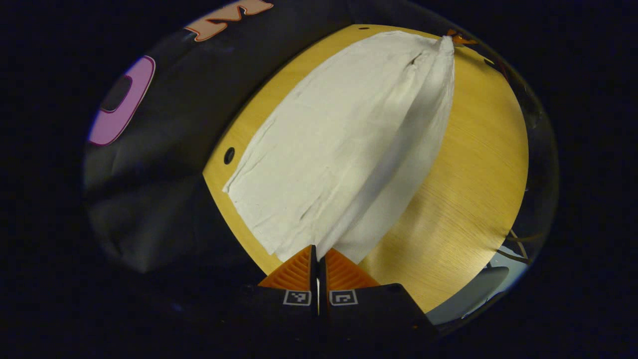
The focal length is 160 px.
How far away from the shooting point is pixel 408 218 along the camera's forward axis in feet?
0.561

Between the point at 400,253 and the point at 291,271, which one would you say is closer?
the point at 291,271

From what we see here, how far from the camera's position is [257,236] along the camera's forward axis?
0.836ft

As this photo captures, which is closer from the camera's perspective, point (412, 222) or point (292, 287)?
point (292, 287)

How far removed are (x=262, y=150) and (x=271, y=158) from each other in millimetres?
34

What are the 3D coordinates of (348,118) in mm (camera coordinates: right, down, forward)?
(44, -109, 222)

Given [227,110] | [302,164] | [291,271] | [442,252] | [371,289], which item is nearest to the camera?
[371,289]

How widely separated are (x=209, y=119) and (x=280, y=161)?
29.6 cm

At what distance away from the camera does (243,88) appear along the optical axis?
348mm

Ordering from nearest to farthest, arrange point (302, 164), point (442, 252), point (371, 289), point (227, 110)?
point (371, 289) < point (442, 252) < point (302, 164) < point (227, 110)

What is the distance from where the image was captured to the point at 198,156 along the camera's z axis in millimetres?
375

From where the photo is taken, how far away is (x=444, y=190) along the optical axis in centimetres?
15.6

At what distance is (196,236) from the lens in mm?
499

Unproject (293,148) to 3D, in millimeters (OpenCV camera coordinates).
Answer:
(-41, -62, 255)

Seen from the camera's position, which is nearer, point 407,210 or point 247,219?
point 407,210

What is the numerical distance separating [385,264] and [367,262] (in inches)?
0.97

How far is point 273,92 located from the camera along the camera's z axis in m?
0.345

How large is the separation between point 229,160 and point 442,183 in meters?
0.424

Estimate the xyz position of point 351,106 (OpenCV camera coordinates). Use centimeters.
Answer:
(5.2, -13.5, 22.3)

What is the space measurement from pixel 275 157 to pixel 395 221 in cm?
21.8

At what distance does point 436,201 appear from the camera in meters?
0.158

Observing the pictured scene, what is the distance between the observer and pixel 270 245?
0.782 ft

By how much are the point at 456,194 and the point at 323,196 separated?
182 mm
